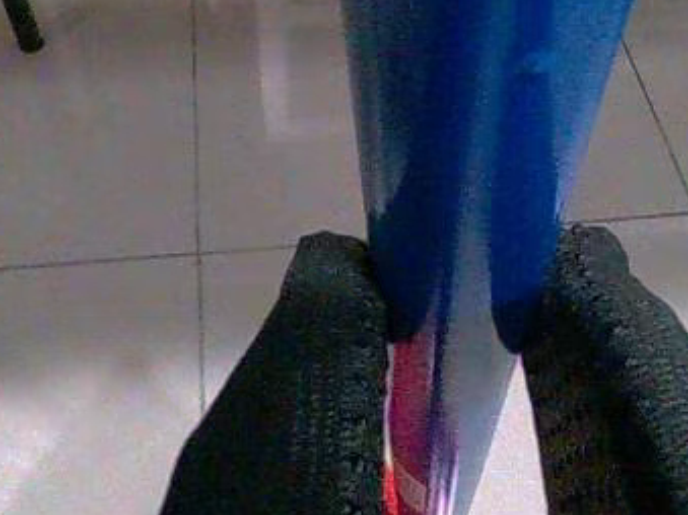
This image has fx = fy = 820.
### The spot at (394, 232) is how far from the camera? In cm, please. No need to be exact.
8 cm

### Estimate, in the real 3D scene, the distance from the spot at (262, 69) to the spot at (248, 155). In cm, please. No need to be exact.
12 cm

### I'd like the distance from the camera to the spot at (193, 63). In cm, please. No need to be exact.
92 cm

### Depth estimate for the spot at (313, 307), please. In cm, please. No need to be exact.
8 cm

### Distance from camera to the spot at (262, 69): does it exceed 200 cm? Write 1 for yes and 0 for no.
0

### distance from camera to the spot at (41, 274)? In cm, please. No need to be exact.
80 cm

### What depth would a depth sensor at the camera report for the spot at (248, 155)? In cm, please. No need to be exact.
86 cm

